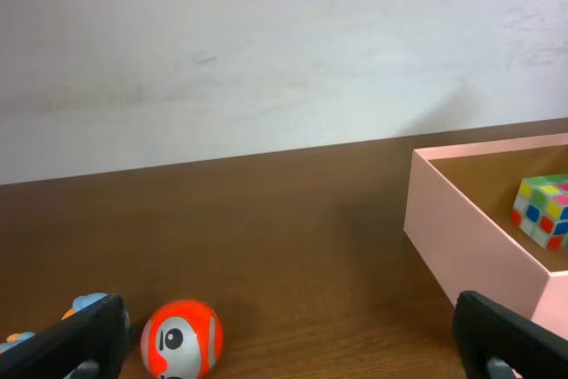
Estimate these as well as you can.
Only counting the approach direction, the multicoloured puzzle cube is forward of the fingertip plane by 209mm.
